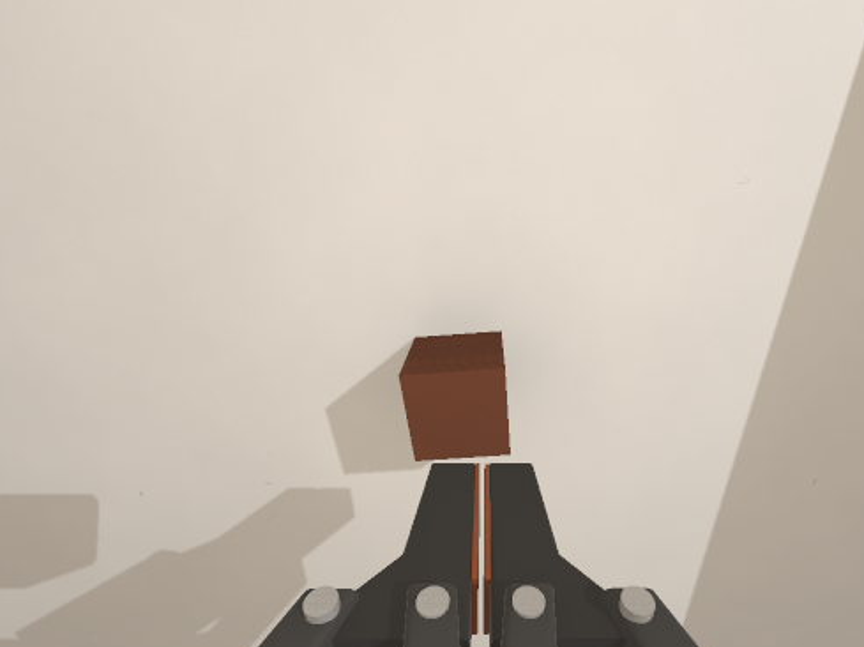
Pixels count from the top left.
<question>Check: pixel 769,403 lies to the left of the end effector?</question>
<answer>no</answer>
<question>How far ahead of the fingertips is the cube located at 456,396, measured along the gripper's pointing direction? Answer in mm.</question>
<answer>Looks like 24 millimetres.</answer>
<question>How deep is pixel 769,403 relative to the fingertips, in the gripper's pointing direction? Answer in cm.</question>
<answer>5.2 centimetres along the approach axis.</answer>
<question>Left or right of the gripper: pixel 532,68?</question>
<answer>Should be right.</answer>
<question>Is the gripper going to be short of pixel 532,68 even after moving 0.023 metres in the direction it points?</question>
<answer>yes</answer>
